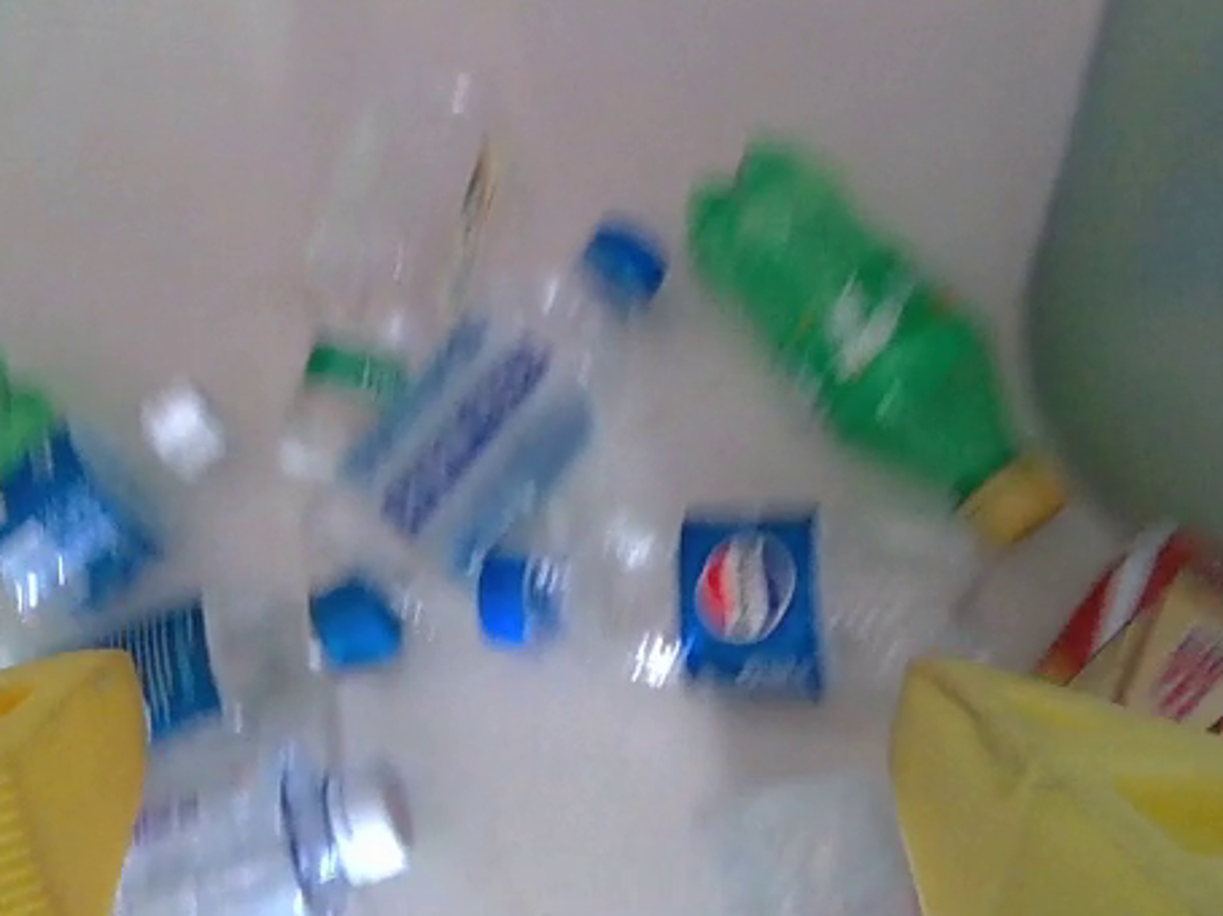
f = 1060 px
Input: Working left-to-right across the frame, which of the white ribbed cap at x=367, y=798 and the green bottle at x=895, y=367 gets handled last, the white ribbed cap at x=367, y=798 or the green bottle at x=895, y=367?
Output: the green bottle
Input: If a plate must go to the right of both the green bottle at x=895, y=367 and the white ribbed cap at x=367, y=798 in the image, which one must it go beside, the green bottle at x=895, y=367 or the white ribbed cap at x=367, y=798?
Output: the green bottle
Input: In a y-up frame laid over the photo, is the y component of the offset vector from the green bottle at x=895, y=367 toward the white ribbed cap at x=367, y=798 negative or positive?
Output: negative
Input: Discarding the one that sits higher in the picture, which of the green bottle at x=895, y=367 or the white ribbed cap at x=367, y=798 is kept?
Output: the white ribbed cap
